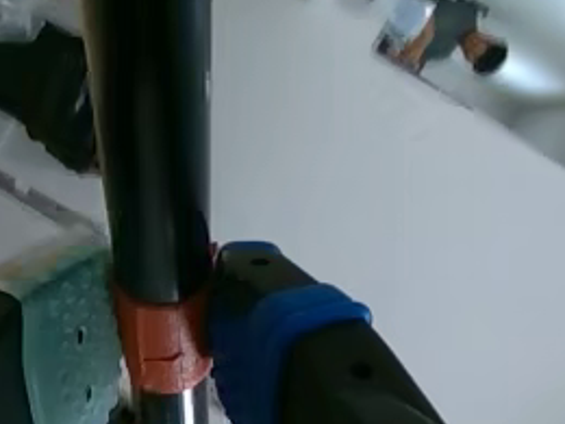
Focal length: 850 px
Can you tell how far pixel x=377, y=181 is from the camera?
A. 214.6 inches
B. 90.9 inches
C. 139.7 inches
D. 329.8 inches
B
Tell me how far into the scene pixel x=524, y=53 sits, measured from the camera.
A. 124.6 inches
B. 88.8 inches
B
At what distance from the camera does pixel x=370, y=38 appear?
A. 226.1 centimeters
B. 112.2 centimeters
A
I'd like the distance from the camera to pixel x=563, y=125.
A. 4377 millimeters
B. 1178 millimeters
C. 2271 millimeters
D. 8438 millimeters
C
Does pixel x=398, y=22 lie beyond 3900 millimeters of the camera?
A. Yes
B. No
B
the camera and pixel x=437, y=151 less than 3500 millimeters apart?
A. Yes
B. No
A
